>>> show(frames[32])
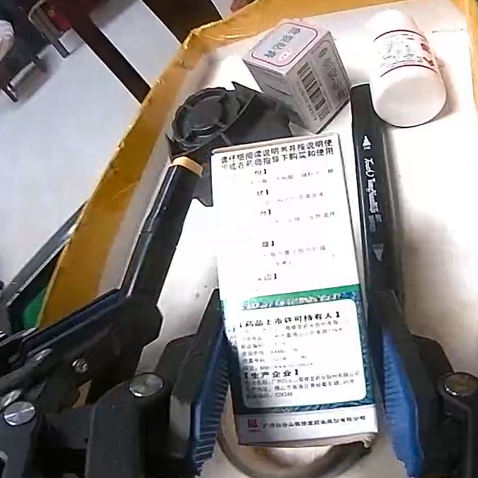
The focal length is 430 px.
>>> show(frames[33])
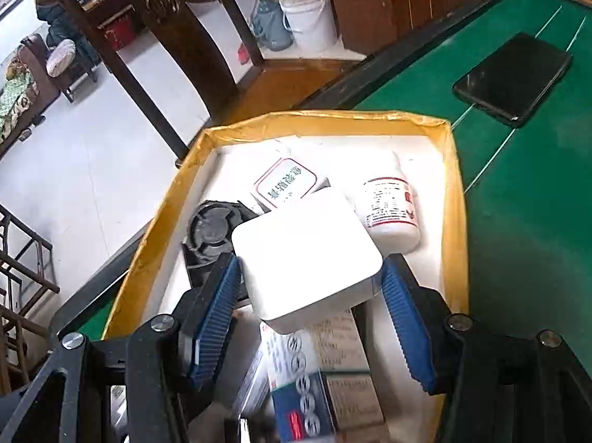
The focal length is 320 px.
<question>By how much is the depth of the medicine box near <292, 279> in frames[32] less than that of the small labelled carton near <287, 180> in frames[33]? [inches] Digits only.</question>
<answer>3</answer>
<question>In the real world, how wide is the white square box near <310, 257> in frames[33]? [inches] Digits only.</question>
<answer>2</answer>
